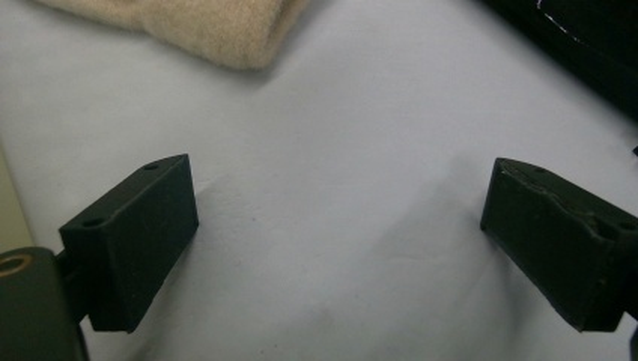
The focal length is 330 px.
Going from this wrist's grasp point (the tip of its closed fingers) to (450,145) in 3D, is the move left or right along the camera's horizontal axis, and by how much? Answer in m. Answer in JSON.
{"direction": "right", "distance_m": 0.036}

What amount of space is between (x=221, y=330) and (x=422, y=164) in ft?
0.260

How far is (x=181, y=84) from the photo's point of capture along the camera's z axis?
120mm

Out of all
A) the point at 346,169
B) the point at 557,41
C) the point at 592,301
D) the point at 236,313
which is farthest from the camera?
the point at 557,41

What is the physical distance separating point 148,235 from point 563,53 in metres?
0.164

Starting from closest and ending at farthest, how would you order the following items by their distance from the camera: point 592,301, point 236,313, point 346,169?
point 592,301, point 236,313, point 346,169

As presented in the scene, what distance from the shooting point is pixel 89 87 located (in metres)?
0.118

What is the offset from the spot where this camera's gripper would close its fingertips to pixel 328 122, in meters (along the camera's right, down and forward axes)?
(-0.007, -0.027, 0.003)

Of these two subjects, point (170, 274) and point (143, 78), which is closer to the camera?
point (170, 274)

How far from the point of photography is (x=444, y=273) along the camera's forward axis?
95 mm

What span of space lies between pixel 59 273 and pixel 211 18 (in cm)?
8.9

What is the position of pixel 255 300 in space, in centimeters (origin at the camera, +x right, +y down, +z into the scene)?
(-1.7, 3.3, 8.9)

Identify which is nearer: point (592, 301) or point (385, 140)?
point (592, 301)

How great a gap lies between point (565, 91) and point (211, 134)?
13.6cm

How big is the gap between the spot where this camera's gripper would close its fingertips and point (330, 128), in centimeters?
2.6

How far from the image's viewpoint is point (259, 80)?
0.122m

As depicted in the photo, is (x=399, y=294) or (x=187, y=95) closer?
(x=399, y=294)

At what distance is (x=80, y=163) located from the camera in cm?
10.5

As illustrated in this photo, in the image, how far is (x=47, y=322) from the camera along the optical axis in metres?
0.046

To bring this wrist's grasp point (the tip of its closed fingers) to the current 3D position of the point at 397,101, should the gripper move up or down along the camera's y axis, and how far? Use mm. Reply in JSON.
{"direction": "up", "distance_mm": 36}

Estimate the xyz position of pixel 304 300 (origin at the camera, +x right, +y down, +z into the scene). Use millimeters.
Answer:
(-4, 33, 90)

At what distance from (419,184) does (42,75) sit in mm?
141

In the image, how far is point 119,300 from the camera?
0.061m

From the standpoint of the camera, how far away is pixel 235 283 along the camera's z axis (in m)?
0.091

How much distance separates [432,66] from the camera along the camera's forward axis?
0.129 m

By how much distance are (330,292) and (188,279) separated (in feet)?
0.130

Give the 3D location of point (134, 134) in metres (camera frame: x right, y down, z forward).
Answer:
(-0.062, -0.015, 0.110)
